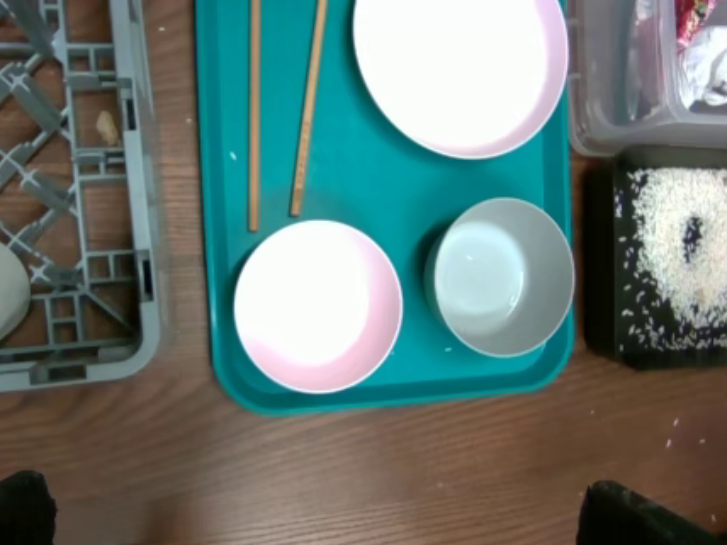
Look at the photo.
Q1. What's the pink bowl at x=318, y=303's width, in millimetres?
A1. 119 millimetres

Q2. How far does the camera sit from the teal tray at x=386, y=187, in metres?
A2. 0.440 metres

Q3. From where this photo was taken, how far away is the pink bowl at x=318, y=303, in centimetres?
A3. 41.2 centimetres

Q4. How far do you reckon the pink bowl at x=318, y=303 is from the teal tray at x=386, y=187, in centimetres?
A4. 11.0 centimetres

